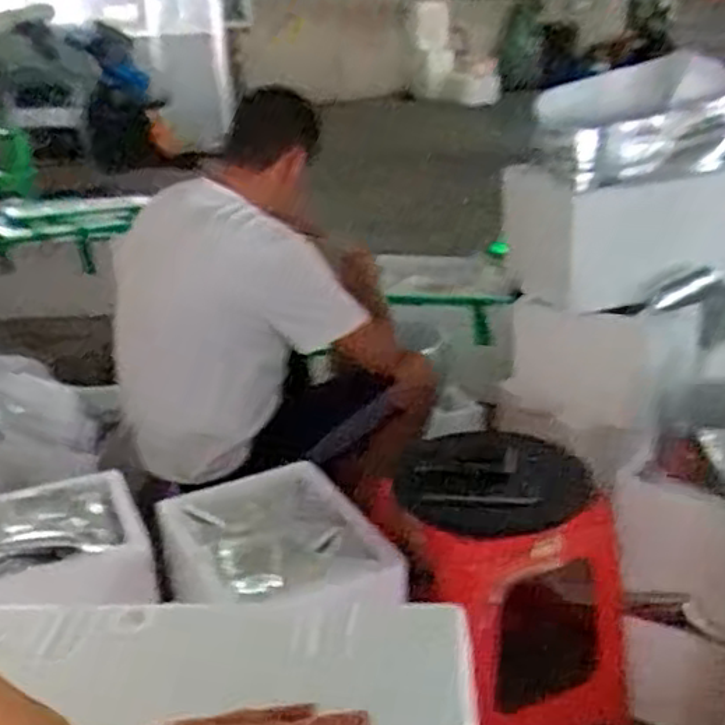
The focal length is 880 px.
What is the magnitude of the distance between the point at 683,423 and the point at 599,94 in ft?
2.376

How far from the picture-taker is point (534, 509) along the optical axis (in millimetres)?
1220

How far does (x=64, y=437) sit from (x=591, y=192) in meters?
1.331

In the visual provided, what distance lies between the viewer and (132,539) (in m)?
1.304

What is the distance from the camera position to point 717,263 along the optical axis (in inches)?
58.74

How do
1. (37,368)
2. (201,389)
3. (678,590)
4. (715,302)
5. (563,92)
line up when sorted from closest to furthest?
(678,590), (715,302), (563,92), (201,389), (37,368)

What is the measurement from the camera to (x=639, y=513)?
4.483ft

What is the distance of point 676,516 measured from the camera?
1335mm

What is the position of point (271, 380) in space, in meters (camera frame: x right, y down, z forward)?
(-0.194, 0.039, 1.882)

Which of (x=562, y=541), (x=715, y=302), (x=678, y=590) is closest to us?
(x=562, y=541)

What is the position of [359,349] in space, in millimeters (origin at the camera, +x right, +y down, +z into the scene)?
(-5, -25, 1768)

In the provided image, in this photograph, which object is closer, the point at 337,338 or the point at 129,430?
the point at 337,338

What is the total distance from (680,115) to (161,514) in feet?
3.590

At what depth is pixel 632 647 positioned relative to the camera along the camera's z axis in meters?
1.393

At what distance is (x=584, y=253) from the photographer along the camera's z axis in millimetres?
1564

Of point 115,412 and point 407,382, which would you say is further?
point 115,412

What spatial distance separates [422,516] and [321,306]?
61.9 cm

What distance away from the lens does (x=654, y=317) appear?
153.6 centimetres

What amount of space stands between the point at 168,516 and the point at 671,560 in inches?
31.06

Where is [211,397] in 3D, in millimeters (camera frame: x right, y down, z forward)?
(-335, 78, 1960)

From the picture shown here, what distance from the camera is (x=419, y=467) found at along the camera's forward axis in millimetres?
1333

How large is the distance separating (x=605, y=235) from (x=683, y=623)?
664mm

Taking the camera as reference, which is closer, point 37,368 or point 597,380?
point 597,380
